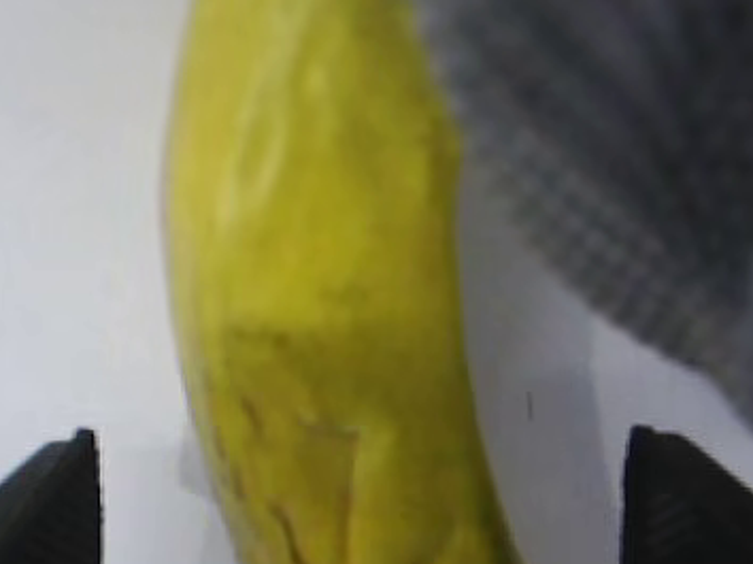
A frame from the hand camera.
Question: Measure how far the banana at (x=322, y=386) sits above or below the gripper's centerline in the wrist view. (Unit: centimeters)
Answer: 1.6 centimeters up

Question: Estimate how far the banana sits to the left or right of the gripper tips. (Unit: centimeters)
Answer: 0.4 centimeters to the left

